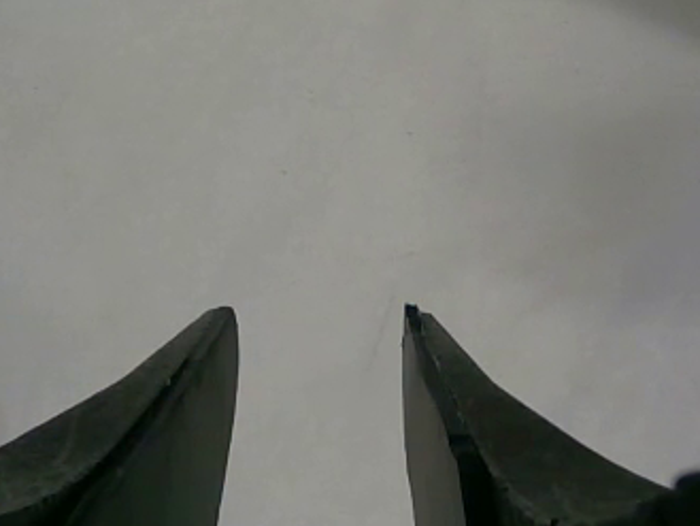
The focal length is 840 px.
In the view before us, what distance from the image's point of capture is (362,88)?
0.237 m

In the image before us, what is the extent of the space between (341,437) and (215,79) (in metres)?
0.142

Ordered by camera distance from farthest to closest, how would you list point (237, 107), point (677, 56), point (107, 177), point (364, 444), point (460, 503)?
point (364, 444), point (107, 177), point (237, 107), point (677, 56), point (460, 503)

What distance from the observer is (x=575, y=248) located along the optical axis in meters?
0.254

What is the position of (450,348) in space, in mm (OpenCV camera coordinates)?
(15, 12, 124)

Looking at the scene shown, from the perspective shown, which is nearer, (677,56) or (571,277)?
(677,56)

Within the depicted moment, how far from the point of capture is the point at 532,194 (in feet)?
0.809

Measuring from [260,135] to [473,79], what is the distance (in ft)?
0.215

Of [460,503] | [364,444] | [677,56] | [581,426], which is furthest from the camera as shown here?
[364,444]

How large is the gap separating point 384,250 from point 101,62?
10.3 cm

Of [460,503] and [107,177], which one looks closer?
[460,503]

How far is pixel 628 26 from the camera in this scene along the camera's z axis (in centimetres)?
21.6

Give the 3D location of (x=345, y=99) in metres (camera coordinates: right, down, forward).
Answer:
(-0.001, -0.047, 0.240)

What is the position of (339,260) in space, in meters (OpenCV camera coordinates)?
(-0.003, -0.001, 0.270)

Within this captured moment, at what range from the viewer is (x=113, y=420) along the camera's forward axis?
9.5 cm

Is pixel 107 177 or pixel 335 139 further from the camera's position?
pixel 107 177

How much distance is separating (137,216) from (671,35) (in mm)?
170

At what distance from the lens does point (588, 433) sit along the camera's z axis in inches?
11.50

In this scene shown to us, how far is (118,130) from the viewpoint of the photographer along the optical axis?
258 mm

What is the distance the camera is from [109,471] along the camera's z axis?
0.081 metres

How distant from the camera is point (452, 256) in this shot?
0.862 feet

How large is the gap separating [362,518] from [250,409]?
0.066 m

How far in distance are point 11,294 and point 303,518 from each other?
0.143m
